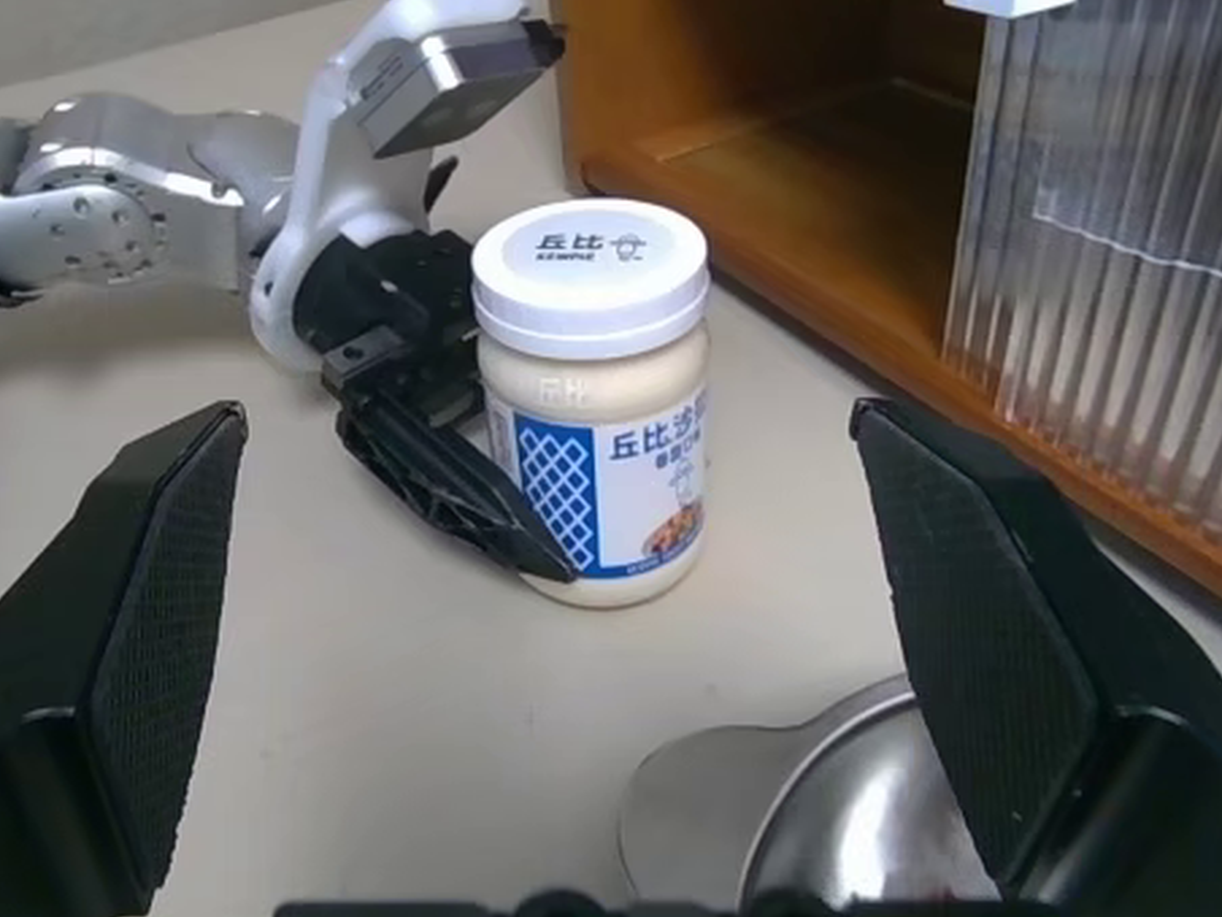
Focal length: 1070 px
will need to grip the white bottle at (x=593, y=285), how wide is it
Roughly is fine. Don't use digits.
five centimetres
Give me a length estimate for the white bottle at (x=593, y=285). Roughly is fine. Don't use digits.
ten centimetres
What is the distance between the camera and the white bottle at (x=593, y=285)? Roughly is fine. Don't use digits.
twenty-four centimetres
